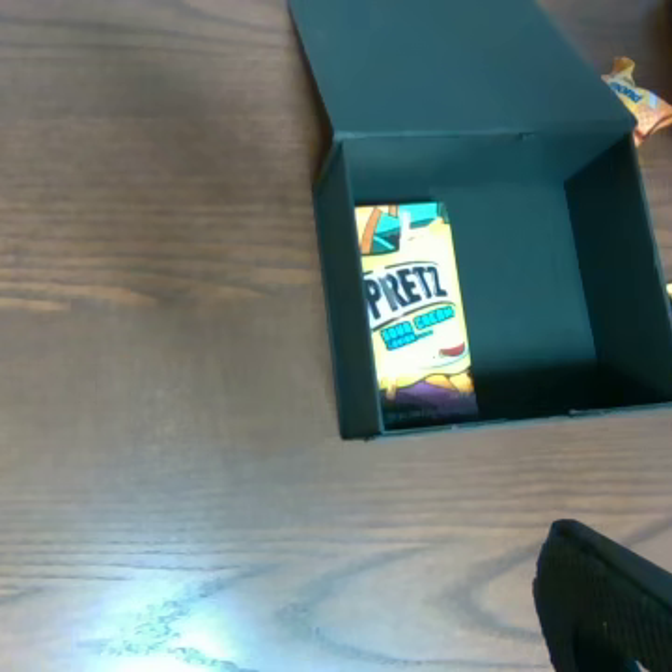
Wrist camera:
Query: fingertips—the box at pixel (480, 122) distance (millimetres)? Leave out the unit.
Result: 363
